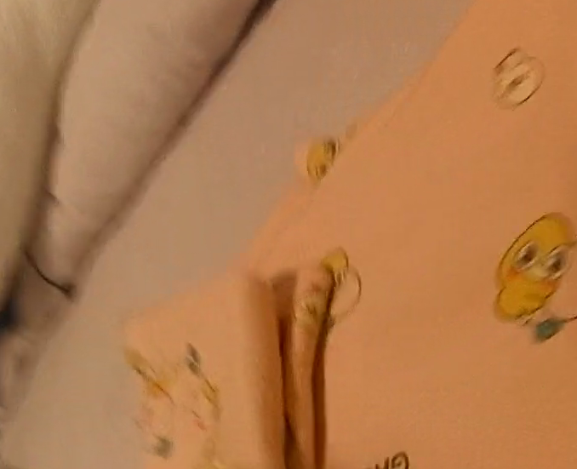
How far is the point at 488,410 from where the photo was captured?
9.4 centimetres

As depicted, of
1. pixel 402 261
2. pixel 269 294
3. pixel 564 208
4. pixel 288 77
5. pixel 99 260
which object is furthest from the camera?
pixel 99 260

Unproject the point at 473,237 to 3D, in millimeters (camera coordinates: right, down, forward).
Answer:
(39, -1, 110)

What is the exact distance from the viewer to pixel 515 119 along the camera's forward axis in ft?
0.35

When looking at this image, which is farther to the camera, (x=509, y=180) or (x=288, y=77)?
(x=288, y=77)

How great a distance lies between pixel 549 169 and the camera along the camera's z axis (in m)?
0.10

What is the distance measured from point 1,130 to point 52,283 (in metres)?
0.17

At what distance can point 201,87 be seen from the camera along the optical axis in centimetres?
28.5

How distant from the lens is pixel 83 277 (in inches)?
16.92

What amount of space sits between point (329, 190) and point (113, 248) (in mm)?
258

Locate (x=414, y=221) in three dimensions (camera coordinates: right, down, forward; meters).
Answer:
(0.030, -0.004, 0.126)

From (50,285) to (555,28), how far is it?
1.458 ft

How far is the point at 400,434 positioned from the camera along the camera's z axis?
10.9cm

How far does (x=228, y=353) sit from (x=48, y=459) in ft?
1.22

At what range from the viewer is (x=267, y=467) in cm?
12.3

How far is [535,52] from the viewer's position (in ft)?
0.35

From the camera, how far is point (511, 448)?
0.09 metres

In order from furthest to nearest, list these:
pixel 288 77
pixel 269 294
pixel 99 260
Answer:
pixel 99 260 → pixel 288 77 → pixel 269 294

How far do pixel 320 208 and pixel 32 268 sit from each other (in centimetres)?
36.6

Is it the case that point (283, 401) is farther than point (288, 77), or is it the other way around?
point (288, 77)

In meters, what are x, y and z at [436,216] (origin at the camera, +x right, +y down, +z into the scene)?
(0.034, -0.005, 0.121)

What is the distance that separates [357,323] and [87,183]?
0.880 ft

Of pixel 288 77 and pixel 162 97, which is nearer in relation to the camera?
pixel 288 77
